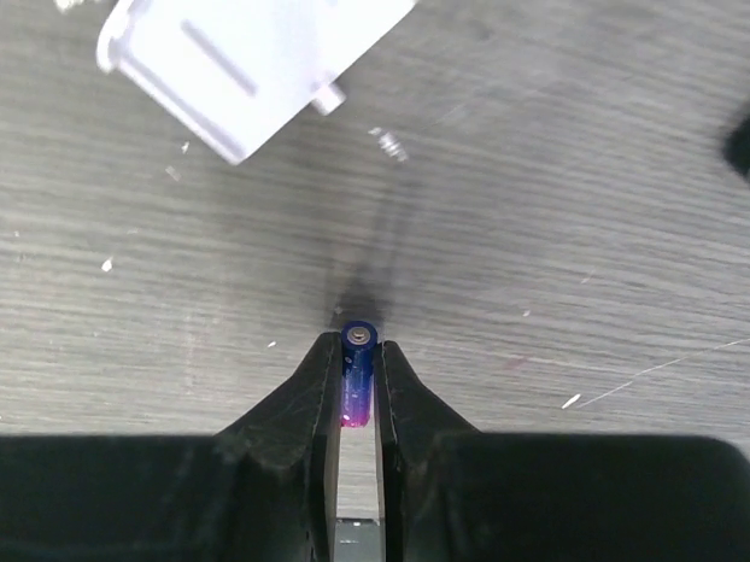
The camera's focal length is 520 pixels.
Q1. Please report the distance between the lens and the blue-purple battery at (357, 332). Report lengths in cm. Return JSON.
A1. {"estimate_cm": 14.3}

